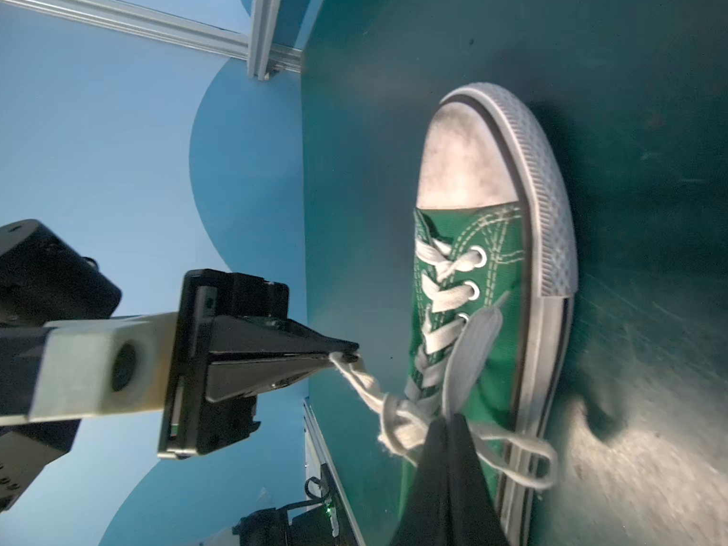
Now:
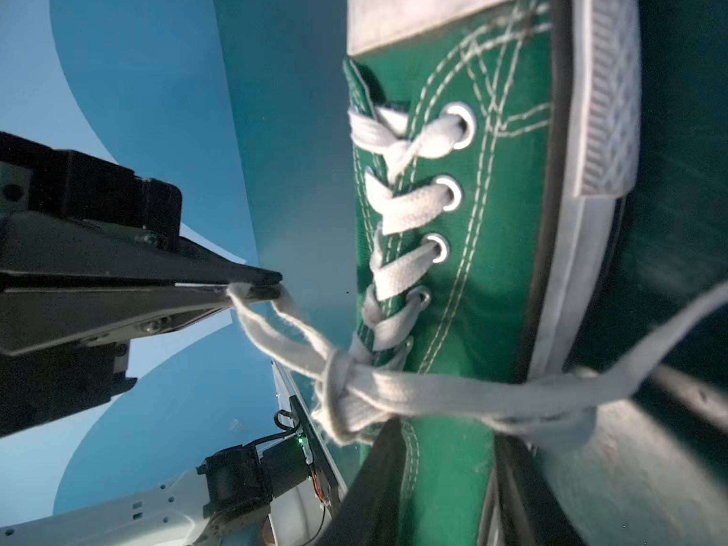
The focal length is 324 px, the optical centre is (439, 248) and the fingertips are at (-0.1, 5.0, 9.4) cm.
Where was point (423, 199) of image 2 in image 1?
[457, 292]
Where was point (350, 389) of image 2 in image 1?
[404, 417]
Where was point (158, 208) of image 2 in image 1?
[277, 301]
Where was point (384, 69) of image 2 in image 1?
[438, 220]
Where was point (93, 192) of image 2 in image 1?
[243, 295]
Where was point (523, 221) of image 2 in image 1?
[511, 308]
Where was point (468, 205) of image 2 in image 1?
[483, 298]
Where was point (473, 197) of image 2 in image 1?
[485, 293]
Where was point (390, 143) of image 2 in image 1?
[440, 260]
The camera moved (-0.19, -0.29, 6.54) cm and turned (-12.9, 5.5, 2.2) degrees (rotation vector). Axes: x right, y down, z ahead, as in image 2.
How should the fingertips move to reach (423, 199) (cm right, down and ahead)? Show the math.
Match in image 1: (457, 292)
Lens distortion: small, but non-square pixels can throw off triangulation
Depth ≈ 8.4 cm
Right of the camera = (x − centre x) × depth ÷ focal length = (423 − 439) × 8.4 ÷ 324 = -0.4 cm
Down from the camera = (y − centre y) × depth ÷ focal length = (199 − 248) × 8.4 ÷ 324 = -1.3 cm
From the fingertips = (right, down, depth) − fingertips = (-0.4, -1.3, 8.4) − (-0.1, 5.0, 9.4) = (-0.3, -6.3, -1.0) cm
Would the fingertips close on that exact spot? no
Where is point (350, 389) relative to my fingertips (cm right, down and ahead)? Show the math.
Match in image 1: (404, 417)
Lens distortion: small, but non-square pixels can throw off triangulation
Depth ≈ 9.1 cm
Right of the camera ≈ -2.5 cm
Down from the camera ≈ 3.7 cm
From the fingertips = (right, down, depth) − fingertips = (-2.5, 3.7, 9.1) − (-0.1, 5.0, 9.4) = (-2.4, -1.3, -0.3) cm
Would the fingertips close on that exact spot? maybe
